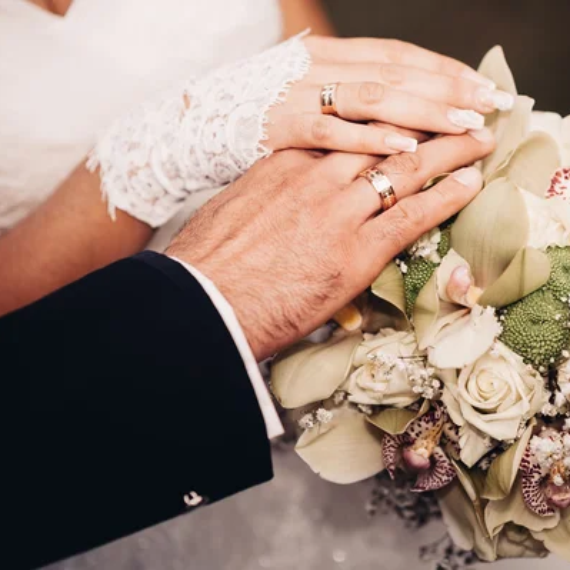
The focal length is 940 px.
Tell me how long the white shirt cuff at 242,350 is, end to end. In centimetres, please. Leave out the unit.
10

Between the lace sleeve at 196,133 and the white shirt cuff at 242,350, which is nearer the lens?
white shirt cuff

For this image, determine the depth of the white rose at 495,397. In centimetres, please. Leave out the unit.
46

